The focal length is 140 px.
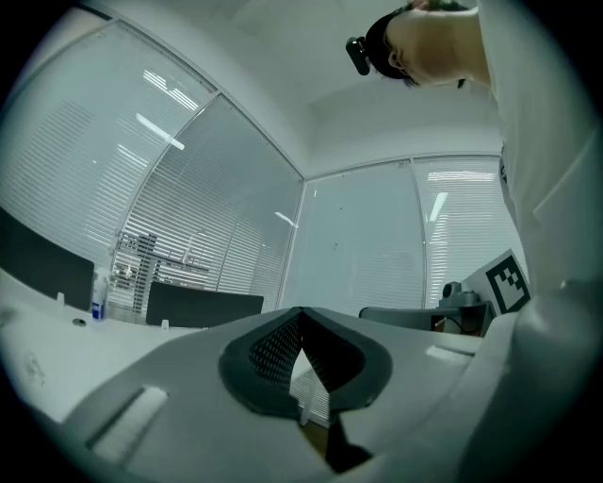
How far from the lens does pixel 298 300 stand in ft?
3.824

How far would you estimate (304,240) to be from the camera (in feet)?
4.368

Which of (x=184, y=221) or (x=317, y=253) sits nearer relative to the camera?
(x=184, y=221)

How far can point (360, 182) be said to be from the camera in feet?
3.934

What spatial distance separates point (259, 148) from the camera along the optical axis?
1.066 meters

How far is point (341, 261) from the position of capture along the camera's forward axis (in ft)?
3.516

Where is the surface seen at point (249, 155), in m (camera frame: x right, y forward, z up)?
(-0.412, 0.991, 0.665)

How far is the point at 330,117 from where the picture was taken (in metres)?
1.811

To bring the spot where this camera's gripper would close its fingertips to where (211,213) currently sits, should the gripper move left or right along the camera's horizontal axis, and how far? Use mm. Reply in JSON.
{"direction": "left", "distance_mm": 567}

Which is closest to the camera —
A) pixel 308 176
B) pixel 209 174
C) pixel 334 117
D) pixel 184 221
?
pixel 184 221

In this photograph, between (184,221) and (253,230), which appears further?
(253,230)

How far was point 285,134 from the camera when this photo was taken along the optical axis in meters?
1.314

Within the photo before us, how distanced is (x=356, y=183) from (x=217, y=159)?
114.8cm

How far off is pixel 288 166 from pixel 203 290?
4.319 feet

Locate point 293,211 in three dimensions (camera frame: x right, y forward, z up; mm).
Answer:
(-83, 1439, 285)

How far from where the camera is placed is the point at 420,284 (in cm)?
71.6

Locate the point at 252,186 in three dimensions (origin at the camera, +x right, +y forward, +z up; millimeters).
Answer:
(-382, 1030, 411)

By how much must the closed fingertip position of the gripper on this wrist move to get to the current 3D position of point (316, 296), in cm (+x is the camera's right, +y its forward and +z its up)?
(10.8, 98.3, -40.5)

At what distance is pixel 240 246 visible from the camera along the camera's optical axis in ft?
3.167

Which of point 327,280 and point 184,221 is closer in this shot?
point 184,221

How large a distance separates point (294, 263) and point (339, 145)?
57.34 inches

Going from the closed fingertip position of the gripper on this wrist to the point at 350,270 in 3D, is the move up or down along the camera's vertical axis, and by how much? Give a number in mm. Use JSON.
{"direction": "down", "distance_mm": 174}

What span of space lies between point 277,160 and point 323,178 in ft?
1.711

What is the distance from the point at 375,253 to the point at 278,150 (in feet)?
4.091

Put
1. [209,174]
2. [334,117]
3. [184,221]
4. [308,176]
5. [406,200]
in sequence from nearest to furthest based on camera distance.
1. [184,221]
2. [209,174]
3. [406,200]
4. [308,176]
5. [334,117]

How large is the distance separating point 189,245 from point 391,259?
1260mm

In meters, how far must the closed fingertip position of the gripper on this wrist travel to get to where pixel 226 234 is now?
0.924
